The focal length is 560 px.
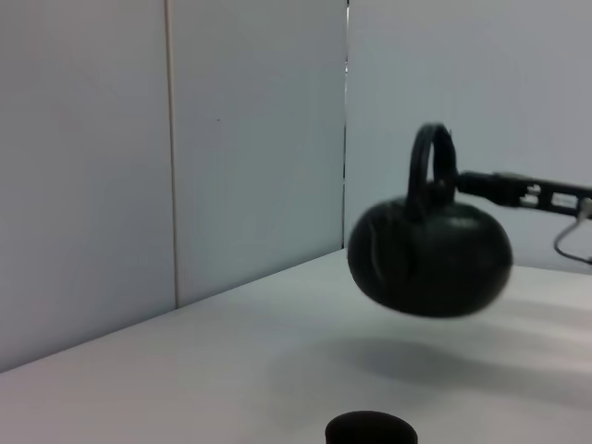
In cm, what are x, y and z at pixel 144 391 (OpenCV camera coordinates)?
(-11.1, 12.9, 43.6)

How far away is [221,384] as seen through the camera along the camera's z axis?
449 millimetres

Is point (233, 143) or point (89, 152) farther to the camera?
point (233, 143)

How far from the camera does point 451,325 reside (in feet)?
1.91

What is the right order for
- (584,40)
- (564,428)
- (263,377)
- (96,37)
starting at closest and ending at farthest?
(564,428) < (263,377) < (96,37) < (584,40)

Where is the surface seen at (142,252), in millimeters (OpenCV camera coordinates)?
(-154, 30, 593)

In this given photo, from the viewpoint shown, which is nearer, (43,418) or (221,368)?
(43,418)

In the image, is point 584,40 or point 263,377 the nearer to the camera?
point 263,377

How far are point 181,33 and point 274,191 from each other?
257mm

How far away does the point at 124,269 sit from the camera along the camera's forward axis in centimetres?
57.5

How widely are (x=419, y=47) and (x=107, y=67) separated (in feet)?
1.70

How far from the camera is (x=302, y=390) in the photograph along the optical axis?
43.6 centimetres

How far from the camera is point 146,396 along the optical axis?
429 mm

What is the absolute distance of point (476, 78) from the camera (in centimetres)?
83.8

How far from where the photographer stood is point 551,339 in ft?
1.78

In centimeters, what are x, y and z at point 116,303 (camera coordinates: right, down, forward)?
(-17.5, 8.0, 57.1)

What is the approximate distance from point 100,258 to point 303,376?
9.17 inches

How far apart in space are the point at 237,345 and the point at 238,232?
0.22 m

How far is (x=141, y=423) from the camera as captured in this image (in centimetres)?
38.9

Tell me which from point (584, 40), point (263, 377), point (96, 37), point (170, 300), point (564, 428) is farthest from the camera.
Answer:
point (584, 40)

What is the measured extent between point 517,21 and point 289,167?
37.9 cm

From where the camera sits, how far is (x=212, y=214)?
0.68 m

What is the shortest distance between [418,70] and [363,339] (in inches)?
19.70
